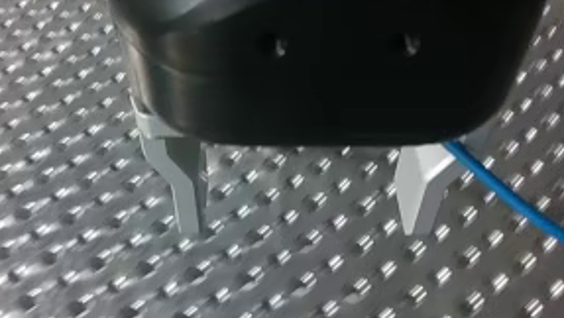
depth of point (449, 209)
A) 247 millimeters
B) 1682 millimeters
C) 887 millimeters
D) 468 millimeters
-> A) 247 millimeters
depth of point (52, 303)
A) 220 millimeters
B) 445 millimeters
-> A) 220 millimeters
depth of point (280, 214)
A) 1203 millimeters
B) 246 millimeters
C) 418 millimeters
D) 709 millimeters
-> B) 246 millimeters
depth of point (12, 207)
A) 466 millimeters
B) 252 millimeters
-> B) 252 millimeters
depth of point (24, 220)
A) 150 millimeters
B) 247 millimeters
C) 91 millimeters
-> B) 247 millimeters
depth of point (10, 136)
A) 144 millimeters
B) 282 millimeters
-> B) 282 millimeters
